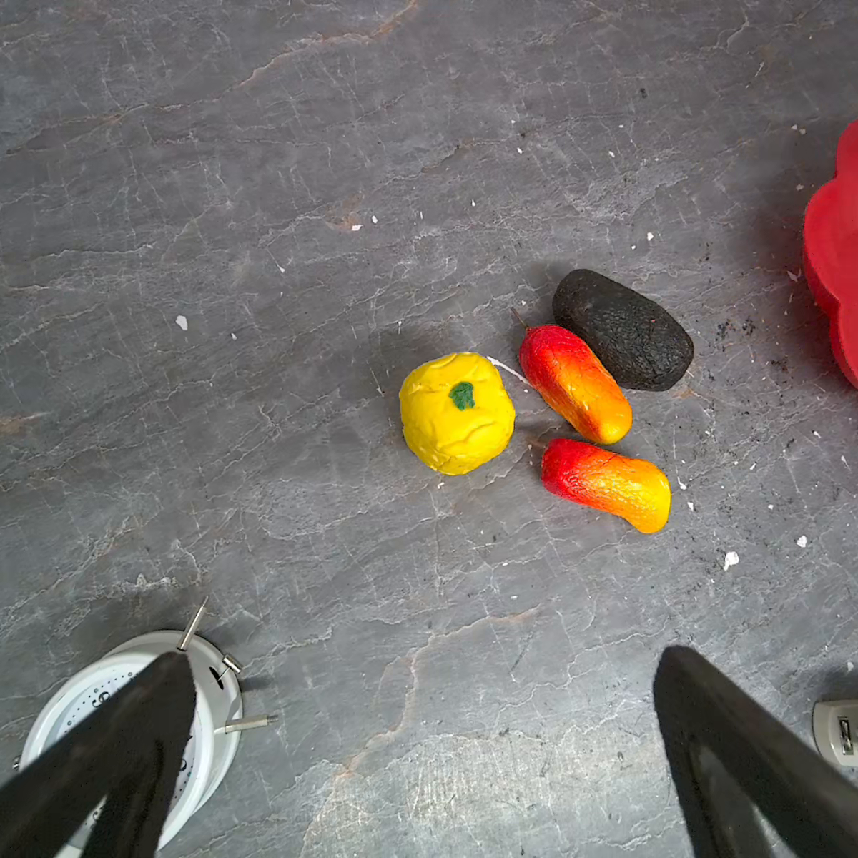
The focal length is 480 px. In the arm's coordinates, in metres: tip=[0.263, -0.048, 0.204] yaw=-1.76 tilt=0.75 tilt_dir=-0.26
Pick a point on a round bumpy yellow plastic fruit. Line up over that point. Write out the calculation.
Round bumpy yellow plastic fruit: pixel (453, 397)
Where the gripper would land: (400, 602)
Offset right in the picture ~ 0.025 m
Offset up in the picture ~ 0.097 m
Picture right, in the arm's axes = (cos(yaw), sin(yaw)) = (cos(-1.76), sin(-1.76)) = (-0.188, -0.982)
Picture up, in the arm's axes = (-sin(yaw), cos(yaw)) = (0.982, -0.188)
Move = offset right * picture right + offset up * picture up = 0.025 * (-0.188, -0.982) + 0.097 * (0.982, -0.188) = (0.091, -0.043) m
Target = tip + move = (0.263, -0.048) + (0.091, -0.043) = (0.354, -0.091) m
Distance to move = sqrt(0.091**2 + (-0.043)**2) = 0.101 m
Lined up before moving (within 0.02 m)? 0.101 >= 0.02, so no
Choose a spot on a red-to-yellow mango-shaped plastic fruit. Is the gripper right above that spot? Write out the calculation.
Red-to-yellow mango-shaped plastic fruit: pixel (596, 477)
Where the gripper would land: (400, 602)
Offset right in the picture ~ 0.110 m
Offset up in the picture ~ 0.064 m
Picture right, in the arm's axes = (cos(yaw), sin(yaw)) = (cos(-1.76), sin(-1.76)) = (-0.188, -0.982)
Picture up, in the arm's axes = (-sin(yaw), cos(yaw)) = (0.982, -0.188)
Move = offset right * picture right + offset up * picture up = 0.110 * (-0.188, -0.982) + 0.064 * (0.982, -0.188) = (0.042, -0.120) m
Target = tip + move = (0.263, -0.048) + (0.042, -0.120) = (0.305, -0.168) m
Distance to move = sqrt(0.042**2 + (-0.120)**2) = 0.127 m
Lined up (within 0.02 m)? 0.127 >= 0.02, so no
